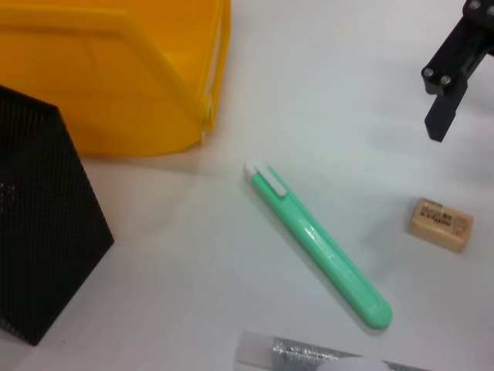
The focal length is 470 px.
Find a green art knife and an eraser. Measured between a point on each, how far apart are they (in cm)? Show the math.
Green art knife: at (319, 250), depth: about 26.9 cm
Eraser: at (440, 224), depth: about 27.7 cm
Gap in the image plane: about 7.3 cm
Depth gap = 27.7 - 26.9 = 0.8 cm
Straight-line distance = sqrt(gap in the image plane^2 + depth gap^2) = sqrt(7.3^2 + 0.8^2) = 7.3 cm
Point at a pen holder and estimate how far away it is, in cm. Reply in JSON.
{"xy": [38, 232], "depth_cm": 21.3}
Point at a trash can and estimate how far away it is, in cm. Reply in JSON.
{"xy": [116, 77], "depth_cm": 25.8}
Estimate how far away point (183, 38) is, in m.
0.372
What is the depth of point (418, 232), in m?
0.282
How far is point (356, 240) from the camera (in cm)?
28.6
